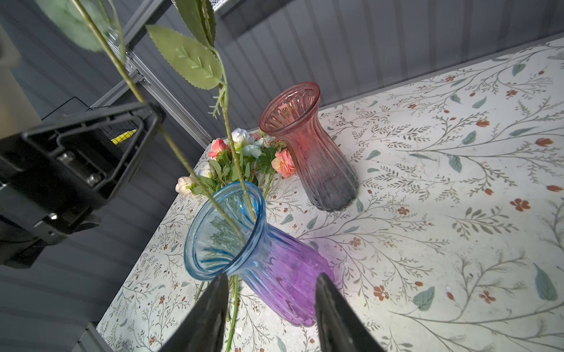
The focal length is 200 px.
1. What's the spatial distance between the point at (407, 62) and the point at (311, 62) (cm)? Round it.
around 24 cm
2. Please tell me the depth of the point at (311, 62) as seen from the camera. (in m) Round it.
around 0.57 m
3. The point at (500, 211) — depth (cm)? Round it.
around 26 cm
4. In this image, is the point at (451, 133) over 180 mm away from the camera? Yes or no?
yes
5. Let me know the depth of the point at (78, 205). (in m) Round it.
around 0.16 m
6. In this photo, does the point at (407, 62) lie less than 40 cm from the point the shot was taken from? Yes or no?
no
